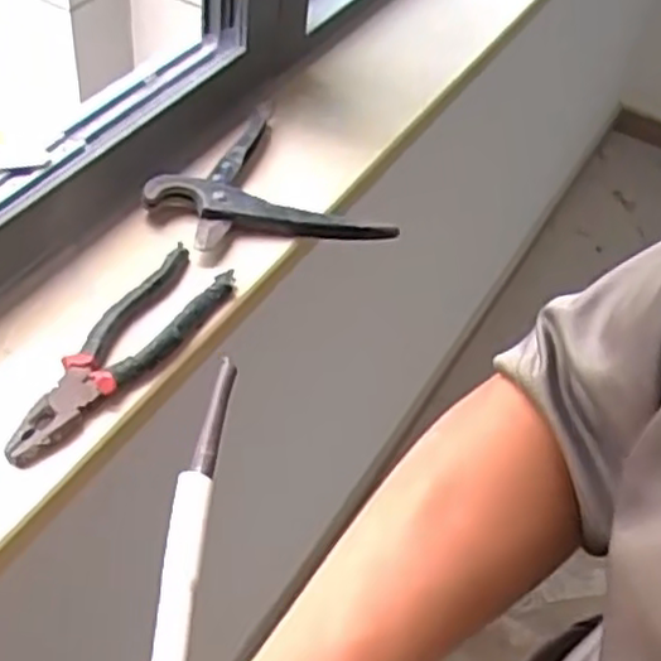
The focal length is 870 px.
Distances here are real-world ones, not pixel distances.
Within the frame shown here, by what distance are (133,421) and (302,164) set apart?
0.30 metres

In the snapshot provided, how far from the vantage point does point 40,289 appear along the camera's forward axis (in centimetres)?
59.0

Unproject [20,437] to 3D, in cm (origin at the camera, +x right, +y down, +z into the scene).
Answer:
(-18.1, 6.2, 50.3)

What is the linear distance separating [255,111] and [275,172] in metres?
0.05

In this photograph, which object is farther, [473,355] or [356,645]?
[473,355]

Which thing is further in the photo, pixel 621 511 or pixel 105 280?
pixel 105 280

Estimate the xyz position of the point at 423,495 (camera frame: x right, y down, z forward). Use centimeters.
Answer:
(4.0, 7.2, 38.3)

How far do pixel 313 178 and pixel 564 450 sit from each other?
439 millimetres

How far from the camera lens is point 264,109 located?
744mm

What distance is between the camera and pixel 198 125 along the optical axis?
0.70 metres

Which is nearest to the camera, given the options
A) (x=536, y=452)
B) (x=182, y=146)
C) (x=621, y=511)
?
(x=621, y=511)

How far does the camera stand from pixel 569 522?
0.38m

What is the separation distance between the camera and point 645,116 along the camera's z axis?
2076 millimetres

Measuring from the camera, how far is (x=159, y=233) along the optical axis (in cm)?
64.7

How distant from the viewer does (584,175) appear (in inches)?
87.57

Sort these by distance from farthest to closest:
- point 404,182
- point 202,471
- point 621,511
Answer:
point 404,182 > point 202,471 > point 621,511

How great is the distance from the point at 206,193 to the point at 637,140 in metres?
1.93

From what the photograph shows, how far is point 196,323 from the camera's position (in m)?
0.59

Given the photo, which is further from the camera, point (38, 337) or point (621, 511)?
point (38, 337)

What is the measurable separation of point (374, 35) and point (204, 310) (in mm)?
431

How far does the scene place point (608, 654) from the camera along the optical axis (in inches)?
10.77

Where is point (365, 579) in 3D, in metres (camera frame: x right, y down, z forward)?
(0.014, 0.103, 0.364)

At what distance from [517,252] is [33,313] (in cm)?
164.1
